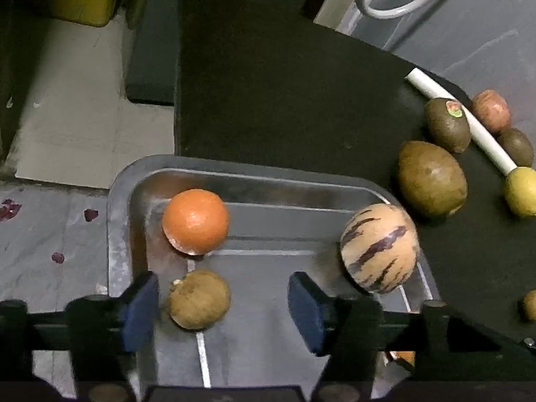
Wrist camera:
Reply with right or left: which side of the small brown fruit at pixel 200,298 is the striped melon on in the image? right
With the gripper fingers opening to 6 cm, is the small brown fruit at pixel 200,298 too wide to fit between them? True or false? False.
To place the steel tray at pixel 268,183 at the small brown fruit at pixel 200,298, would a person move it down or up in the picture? down
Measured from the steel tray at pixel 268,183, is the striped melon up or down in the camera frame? down
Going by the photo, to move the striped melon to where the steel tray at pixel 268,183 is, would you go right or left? left
